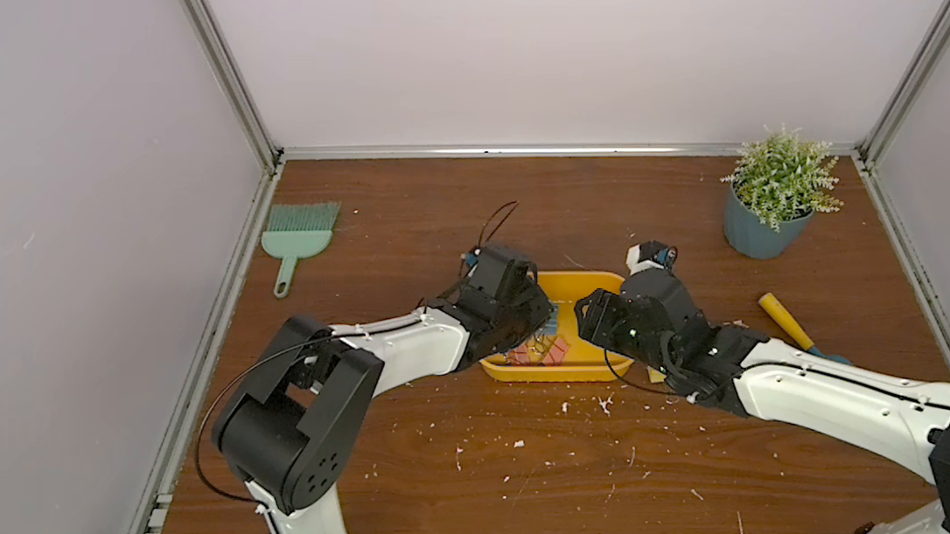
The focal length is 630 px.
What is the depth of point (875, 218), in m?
1.146
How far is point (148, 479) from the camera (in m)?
0.901
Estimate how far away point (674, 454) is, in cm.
86.9
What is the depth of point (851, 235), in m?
1.133
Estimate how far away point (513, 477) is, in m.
0.846
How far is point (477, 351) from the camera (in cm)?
71.4
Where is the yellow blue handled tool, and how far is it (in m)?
(769, 302), 0.997 m
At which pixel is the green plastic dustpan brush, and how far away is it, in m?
(295, 231), 1.122 m
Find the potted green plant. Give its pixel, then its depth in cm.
(778, 182), 95.7 cm
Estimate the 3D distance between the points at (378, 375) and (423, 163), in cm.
76.8
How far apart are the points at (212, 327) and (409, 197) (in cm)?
39.7
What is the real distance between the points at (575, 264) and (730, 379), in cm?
49.0
